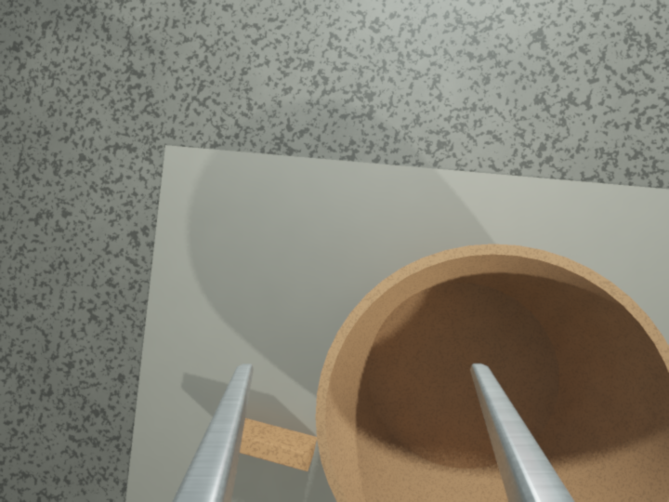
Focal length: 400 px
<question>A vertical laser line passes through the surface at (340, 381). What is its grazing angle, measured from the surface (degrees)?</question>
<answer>About 12 degrees.</answer>
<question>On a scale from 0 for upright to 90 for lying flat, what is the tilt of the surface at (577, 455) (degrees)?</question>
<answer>About 17 degrees.</answer>
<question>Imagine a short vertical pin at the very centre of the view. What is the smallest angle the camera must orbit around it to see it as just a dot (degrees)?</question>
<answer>About 7 degrees.</answer>
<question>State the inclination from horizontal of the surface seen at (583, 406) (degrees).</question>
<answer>About 70 degrees.</answer>
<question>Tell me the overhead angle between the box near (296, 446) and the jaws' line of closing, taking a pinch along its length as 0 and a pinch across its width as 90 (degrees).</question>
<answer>About 12 degrees.</answer>
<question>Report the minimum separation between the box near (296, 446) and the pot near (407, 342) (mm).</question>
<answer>About 31 millimetres.</answer>
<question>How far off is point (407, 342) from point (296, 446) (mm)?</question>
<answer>About 98 millimetres.</answer>
